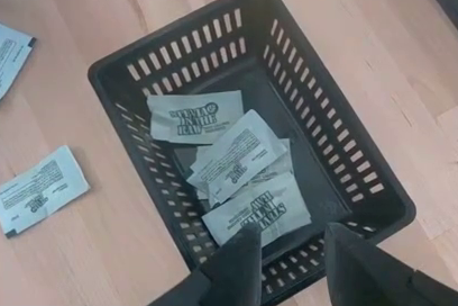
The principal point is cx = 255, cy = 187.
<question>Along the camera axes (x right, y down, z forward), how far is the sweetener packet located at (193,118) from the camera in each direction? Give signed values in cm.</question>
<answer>[-3.9, -4.3, 23.8]</answer>
